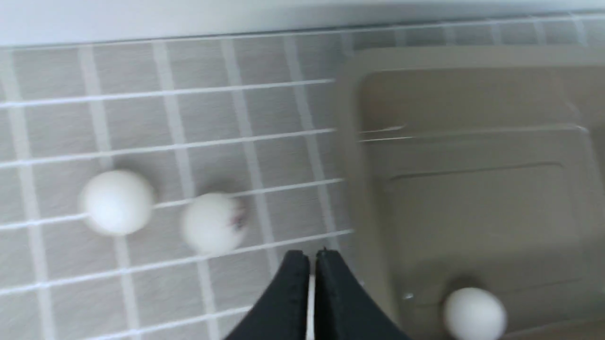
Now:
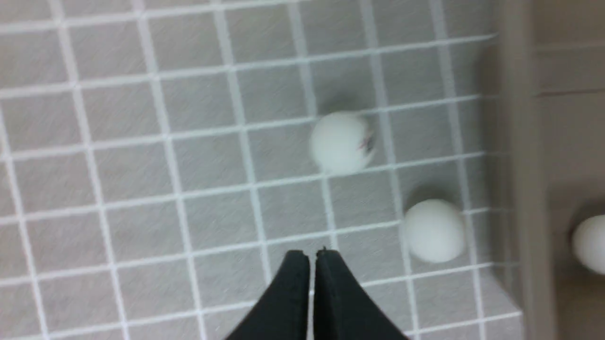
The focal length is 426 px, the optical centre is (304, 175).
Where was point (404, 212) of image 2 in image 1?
hidden
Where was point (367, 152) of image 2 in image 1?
[237, 229]
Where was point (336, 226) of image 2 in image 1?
[216, 309]
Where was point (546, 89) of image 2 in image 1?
[402, 171]
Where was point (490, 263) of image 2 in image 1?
hidden
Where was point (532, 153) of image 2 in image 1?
[365, 219]
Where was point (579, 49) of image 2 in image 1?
[426, 138]
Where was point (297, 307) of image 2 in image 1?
on the gripper
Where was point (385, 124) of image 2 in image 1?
[261, 205]
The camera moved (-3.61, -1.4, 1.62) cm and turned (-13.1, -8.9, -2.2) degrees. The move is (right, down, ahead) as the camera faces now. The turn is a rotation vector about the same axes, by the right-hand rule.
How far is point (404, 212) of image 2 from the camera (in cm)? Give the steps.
Same point in image 1: hidden, so can't triangulate
Depth ≈ 28.2 cm
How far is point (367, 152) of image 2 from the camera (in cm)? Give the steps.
Same point in image 1: (237, 229)
Lens distortion: small
Corrected for the turn = (237, 229) rotated by (13.1, 8.9, 2.2) degrees = (304, 130)
Disparity in x = 304 - 367 = -63 px
Pixels from centre = 304 - 304 = 0 px
Depth = (focal length · move right - pixels from centre · move ahead) / disparity = (426 · (-3.61) - 0 · 1.62) / (-63) = (-1537.86 - 0) / (-63) = -1537.86 / (-63) = 24.4 cm
